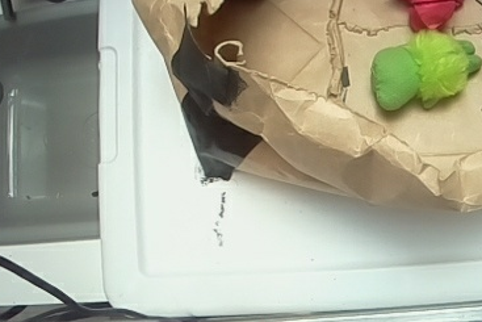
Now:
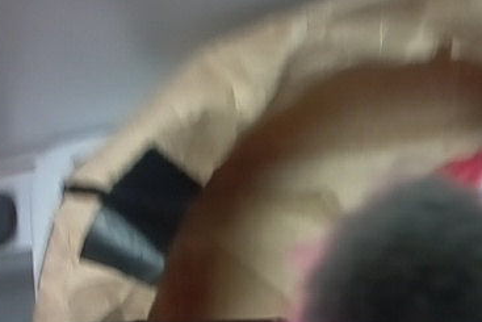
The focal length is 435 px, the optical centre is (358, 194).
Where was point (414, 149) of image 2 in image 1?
out of view
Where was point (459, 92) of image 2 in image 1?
out of view
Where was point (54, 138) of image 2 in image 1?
out of view
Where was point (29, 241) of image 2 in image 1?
out of view
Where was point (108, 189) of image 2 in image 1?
out of view
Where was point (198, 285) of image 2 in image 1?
[230, 15]
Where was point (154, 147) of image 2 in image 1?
out of view
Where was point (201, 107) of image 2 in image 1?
out of view
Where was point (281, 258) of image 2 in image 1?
out of view
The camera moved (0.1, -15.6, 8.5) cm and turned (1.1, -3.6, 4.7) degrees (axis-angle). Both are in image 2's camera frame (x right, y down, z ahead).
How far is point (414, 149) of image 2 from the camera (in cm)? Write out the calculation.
Same point in image 1: out of view, so can't triangulate
Depth ≈ 21.2 cm
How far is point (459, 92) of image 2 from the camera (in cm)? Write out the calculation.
Same point in image 1: out of view, so can't triangulate
Depth ≈ 20.1 cm
